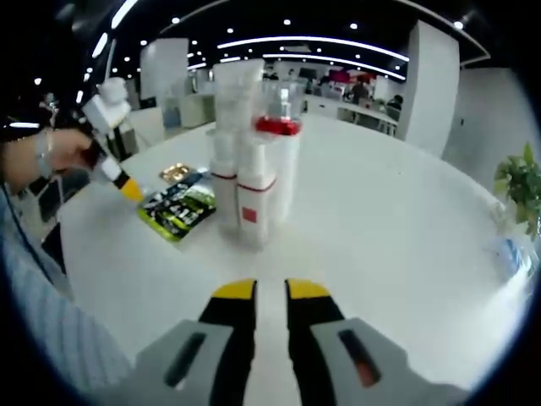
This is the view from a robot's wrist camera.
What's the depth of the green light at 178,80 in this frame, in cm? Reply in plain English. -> This photo doesn't show any green light.
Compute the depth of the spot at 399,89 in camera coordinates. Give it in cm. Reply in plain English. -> The picture puts the spot at 399,89 at a depth of 329.7 centimetres.
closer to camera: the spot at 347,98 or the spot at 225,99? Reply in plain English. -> Between the spot at 347,98 and the spot at 225,99, the one more in the foreground is the spot at 225,99.
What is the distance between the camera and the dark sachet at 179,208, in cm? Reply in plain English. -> By my estimate, the dark sachet at 179,208 is 23.6 centimetres from the camera.
